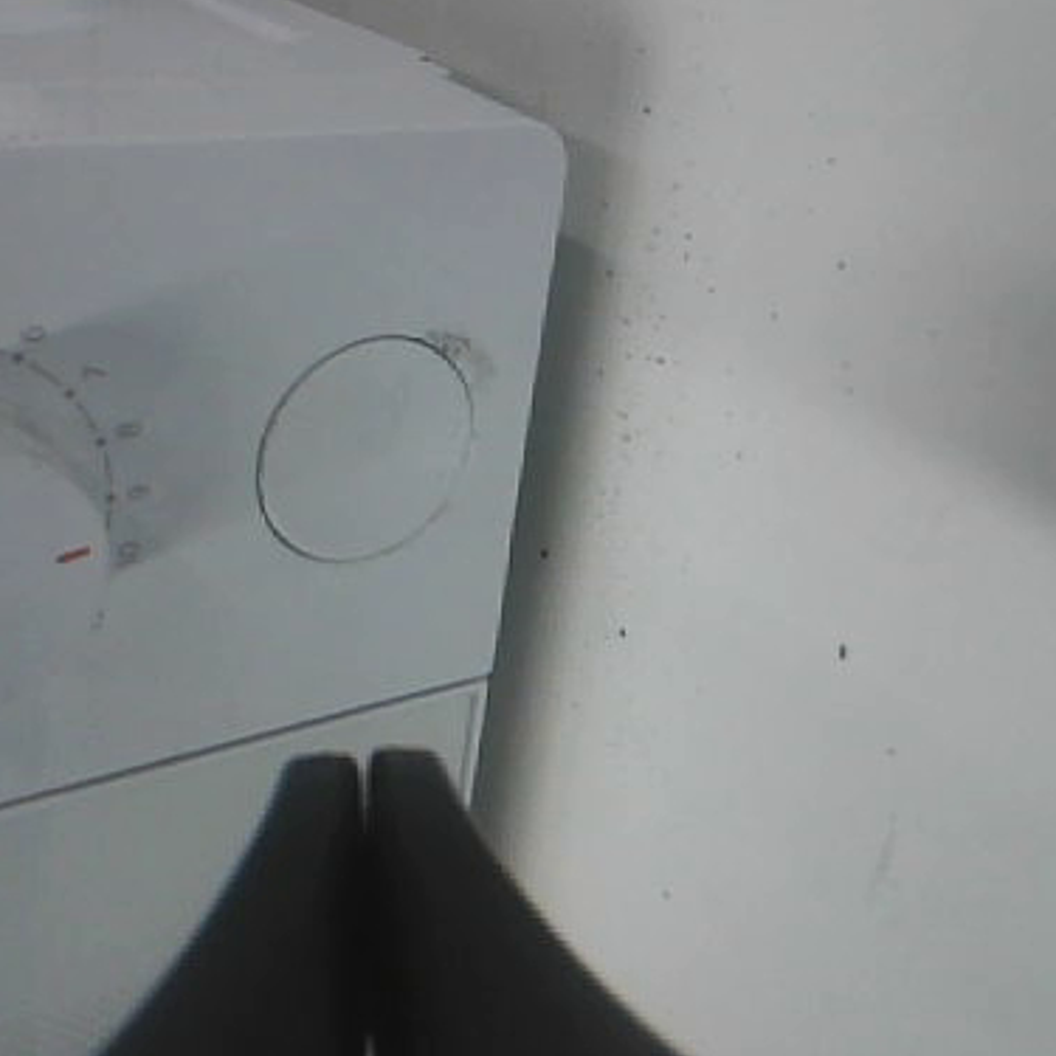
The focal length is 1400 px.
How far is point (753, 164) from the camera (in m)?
0.193
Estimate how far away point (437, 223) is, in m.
0.189
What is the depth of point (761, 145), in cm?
19.1
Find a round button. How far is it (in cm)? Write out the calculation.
Pixel: (364, 449)
Edges: (275, 530), (456, 369)
Apparent size = sqrt((456 - 275)^2 + (530 - 369)^2) = 242 px
Real size ≈ 3.5 cm
Distance from the camera = focal length * real size / apparent size = 1400 * 3.5 / 242 = 20.2 cm
